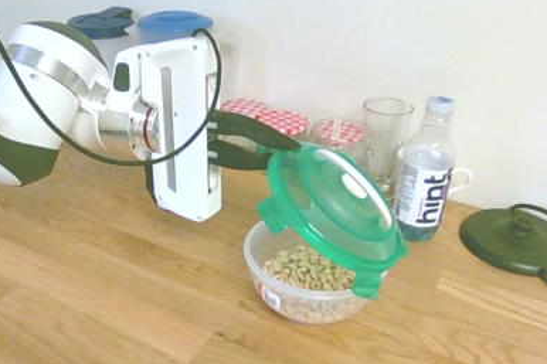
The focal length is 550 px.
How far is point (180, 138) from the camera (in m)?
0.586
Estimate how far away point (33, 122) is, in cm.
54.2
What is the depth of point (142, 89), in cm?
57.7
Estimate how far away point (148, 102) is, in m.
0.583
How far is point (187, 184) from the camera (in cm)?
60.6
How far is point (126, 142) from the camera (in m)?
0.598
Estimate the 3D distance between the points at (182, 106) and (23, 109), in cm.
15.7
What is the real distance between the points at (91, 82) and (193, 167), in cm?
14.7
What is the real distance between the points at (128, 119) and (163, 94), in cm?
4.7
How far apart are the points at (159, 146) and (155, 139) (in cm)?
1.2
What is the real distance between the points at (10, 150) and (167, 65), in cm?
17.6
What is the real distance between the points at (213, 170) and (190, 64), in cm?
12.8
